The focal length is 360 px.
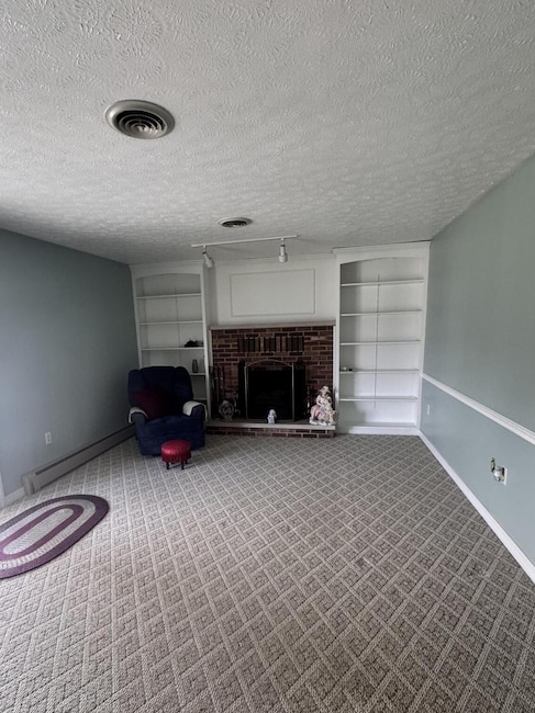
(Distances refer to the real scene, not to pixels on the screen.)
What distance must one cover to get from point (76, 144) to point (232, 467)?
2.87 meters

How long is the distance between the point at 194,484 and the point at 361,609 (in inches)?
73.8

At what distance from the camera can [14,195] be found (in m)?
2.35

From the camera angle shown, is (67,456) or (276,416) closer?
(67,456)

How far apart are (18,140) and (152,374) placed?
10.3ft

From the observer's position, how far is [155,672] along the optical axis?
53.3 inches

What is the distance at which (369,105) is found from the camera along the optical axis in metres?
1.63

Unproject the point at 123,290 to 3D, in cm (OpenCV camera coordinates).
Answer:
(-198, -85, 488)

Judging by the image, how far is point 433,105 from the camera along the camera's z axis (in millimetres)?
1660

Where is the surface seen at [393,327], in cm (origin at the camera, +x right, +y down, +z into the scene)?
(158, -32, 482)

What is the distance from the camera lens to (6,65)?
4.02 feet

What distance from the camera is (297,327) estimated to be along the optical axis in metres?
4.88

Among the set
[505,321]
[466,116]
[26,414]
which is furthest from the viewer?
[26,414]

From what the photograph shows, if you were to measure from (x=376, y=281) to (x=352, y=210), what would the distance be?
72.4 inches

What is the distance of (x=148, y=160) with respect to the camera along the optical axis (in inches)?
78.5

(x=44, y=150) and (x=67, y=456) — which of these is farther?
(x=67, y=456)

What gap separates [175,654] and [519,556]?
79.1 inches

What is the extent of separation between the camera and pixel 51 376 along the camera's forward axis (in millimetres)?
3454

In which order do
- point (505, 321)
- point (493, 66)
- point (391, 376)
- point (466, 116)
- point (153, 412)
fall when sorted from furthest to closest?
point (391, 376) > point (153, 412) > point (505, 321) > point (466, 116) > point (493, 66)

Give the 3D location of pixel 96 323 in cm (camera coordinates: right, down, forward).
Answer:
(-206, -36, 423)

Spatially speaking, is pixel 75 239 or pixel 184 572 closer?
pixel 184 572

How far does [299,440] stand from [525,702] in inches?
128

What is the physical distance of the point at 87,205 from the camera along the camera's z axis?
263 centimetres
